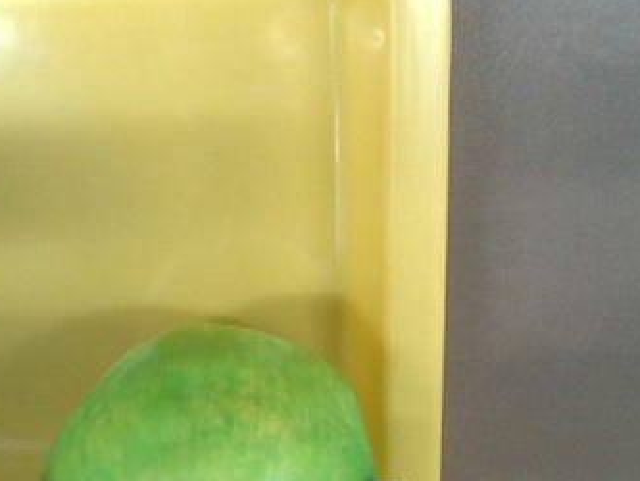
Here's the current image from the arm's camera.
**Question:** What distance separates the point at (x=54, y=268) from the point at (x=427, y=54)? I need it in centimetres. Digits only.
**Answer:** 11.4

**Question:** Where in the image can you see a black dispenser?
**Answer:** can't see any black dispenser

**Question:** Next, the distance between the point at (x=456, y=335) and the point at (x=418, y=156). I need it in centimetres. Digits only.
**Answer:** 6.6

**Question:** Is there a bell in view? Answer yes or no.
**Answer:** no

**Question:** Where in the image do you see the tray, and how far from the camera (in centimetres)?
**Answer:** (x=414, y=162), 17.1 cm

